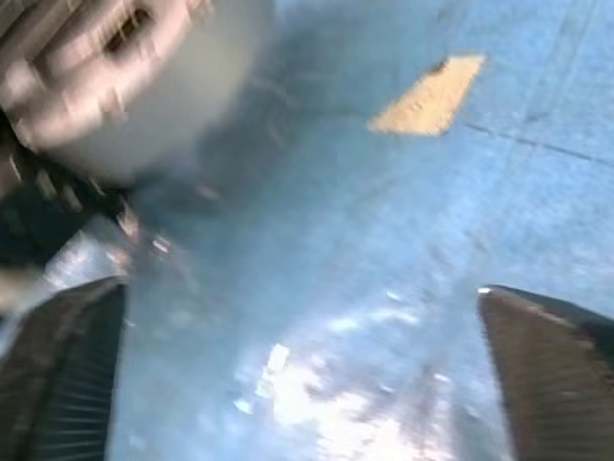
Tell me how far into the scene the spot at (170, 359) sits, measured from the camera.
approximately 20.2 centimetres
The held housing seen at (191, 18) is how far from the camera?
approximately 14.9 centimetres
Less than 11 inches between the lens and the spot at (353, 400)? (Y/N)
Y
